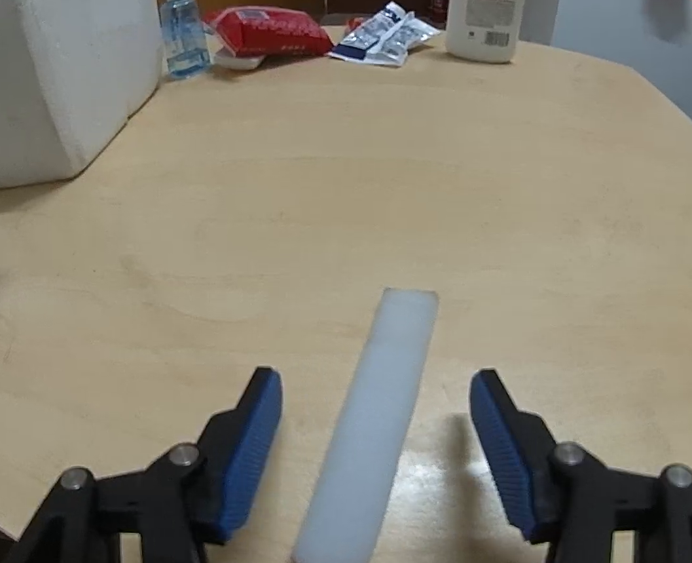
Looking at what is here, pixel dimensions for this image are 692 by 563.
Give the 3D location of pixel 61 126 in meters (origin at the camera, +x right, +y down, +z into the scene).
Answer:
(-0.203, -0.106, 0.215)

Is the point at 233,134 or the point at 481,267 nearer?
the point at 481,267

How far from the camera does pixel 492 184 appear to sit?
219mm

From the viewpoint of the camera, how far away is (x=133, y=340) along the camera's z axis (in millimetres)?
157

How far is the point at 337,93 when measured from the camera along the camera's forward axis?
0.306 m

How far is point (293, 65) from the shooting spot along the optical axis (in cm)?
35.8

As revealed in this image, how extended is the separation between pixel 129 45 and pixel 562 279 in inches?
14.66

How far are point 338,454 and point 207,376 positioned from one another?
0.059m

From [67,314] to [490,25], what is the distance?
43.2 cm

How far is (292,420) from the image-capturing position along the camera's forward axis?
5.28 inches

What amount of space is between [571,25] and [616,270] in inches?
61.60

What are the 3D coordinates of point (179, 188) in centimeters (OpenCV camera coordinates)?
(-10.3, -5.6, 22.7)

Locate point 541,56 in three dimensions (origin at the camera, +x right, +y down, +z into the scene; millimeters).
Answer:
(242, -285, 406)

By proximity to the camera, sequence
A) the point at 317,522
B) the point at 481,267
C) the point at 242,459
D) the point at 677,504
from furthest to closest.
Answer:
1. the point at 481,267
2. the point at 317,522
3. the point at 242,459
4. the point at 677,504

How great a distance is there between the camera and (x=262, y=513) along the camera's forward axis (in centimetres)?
11.2

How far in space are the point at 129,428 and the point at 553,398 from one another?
16.2 centimetres

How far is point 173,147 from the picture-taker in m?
0.262

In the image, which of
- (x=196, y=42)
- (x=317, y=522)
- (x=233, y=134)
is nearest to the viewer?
(x=317, y=522)

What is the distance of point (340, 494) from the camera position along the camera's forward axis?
0.368 ft

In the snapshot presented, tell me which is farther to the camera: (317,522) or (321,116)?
(321,116)

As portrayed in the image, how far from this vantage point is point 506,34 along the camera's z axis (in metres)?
0.338

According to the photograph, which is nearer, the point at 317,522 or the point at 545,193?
the point at 317,522

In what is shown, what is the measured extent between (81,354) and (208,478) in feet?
0.396
